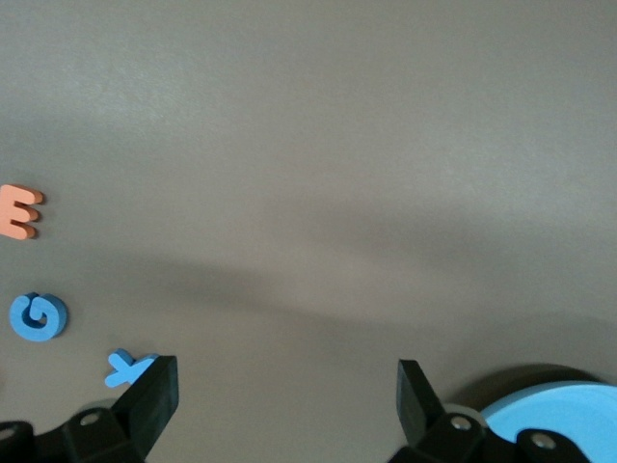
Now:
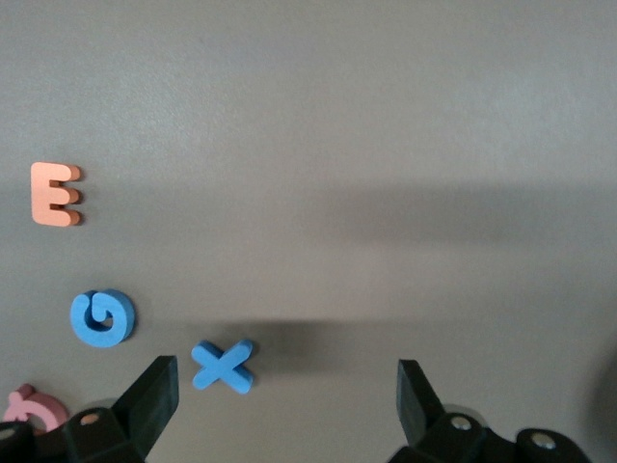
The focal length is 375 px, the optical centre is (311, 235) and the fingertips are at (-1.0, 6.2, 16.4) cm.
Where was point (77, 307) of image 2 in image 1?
[17, 305]
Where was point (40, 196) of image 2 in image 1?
[4, 212]
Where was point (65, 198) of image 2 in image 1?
[25, 217]
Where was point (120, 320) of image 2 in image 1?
[53, 321]
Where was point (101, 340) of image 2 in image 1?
[34, 335]
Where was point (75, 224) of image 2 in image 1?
[30, 237]
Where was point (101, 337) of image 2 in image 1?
[34, 332]
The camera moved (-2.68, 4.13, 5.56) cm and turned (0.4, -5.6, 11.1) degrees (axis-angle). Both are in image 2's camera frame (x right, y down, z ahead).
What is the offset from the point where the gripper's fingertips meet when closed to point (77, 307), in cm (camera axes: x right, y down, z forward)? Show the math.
Match in image 1: (17, 305)
Lens distortion: small
With the camera's turn undone = (17, 305) rotated by (-0.4, 5.6, -11.1) degrees = (89, 351)
Parallax in y = 351 - 307 = 44 px
Pixels from centre = 351 - 235 = 116 px
Depth = (focal length * move down - pixels from centre * move ahead) / parallax = (375 * 4.13 - 116 * 5.56) / 44 = (1548.75 - 644.96) / 44 = 903.79 / 44 = 20.5 cm
Right of the camera: about -12.9 cm
Down from the camera: about 4.0 cm
From the fingertips = (right, down, depth) - fingertips = (-12.9, 4.0, 20.5) - (-1.0, 6.2, 16.4) = (-11.9, -2.2, 4.1) cm
If I closed now, would that point be between the fingertips? no
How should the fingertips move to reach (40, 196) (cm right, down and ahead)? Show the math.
Match in image 1: (4, 212)
Lens distortion: small
With the camera's turn undone = (4, 212) rotated by (-0.4, 5.6, -11.1) degrees = (62, 268)
Parallax in y = 268 - 196 = 72 px
Pixels from centre = 268 - 235 = 33 px
Depth = (focal length * move down - pixels from centre * move ahead) / parallax = (375 * 4.13 - 33 * 5.56) / 72 = (1548.75 - 183.48) / 72 = 1365.27 / 72 = 19.0 cm
Right of the camera: about -13.9 cm
Down from the camera: about -2.0 cm
From the fingertips = (right, down, depth) - fingertips = (-13.9, -2.0, 19.0) - (-1.0, 6.2, 16.4) = (-12.9, -8.2, 2.6) cm
If I closed now, would that point be between the fingertips? no
